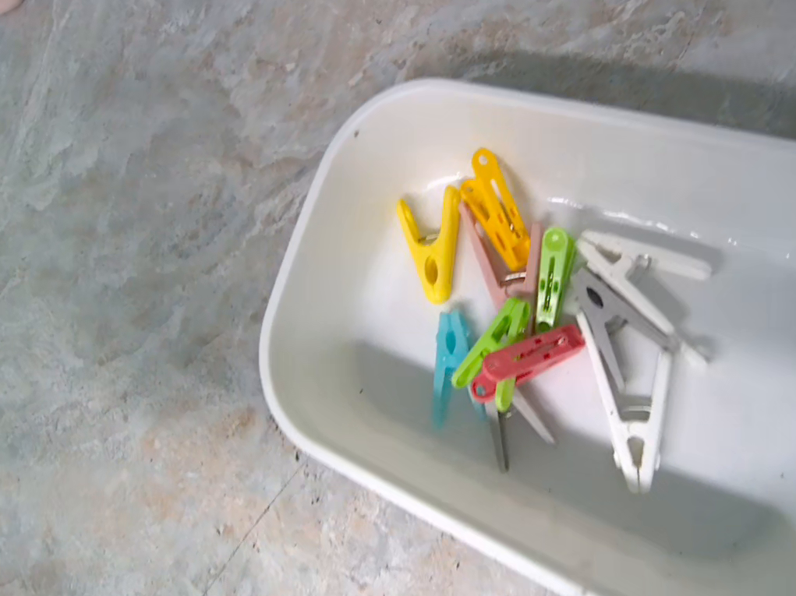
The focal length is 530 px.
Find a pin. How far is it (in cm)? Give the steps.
Position in the image: (487, 195)
Endpoints: (472, 160), (518, 270)
Size in the image = sqrt((518 - 472)**2 + (270 - 160)**2) = 119 px
Actual size ~ 5.6 cm
Depth = focal length * actual size / size in the image = 530 * 5.6 / 119 = 24.9 cm
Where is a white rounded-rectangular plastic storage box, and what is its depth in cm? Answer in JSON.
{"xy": [741, 565], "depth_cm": 21.6}
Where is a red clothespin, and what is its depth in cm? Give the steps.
Position in the image: (523, 360)
Endpoints: (471, 388), (579, 328)
Size in the image = sqrt((579 - 471)**2 + (388 - 328)**2) = 124 px
Actual size ~ 5.8 cm
Depth = focal length * actual size / size in the image = 530 * 5.8 / 124 = 24.8 cm
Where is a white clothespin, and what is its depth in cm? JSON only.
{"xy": [632, 435], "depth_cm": 23.3}
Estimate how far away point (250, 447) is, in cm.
31.1
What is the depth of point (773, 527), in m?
0.217
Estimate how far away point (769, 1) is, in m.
0.255
